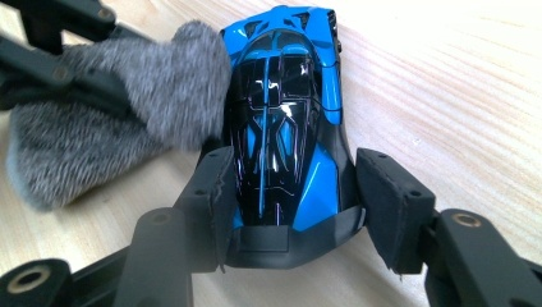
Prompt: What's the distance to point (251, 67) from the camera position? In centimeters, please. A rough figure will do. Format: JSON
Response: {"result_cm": 11}

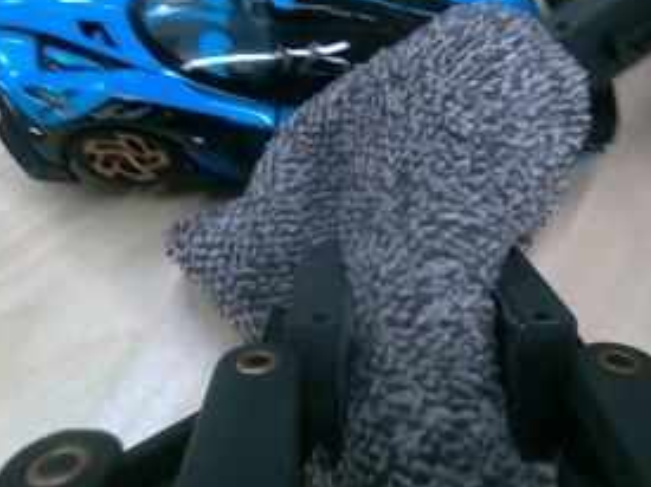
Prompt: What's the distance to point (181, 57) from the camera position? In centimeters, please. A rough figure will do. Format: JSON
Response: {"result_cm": 11}

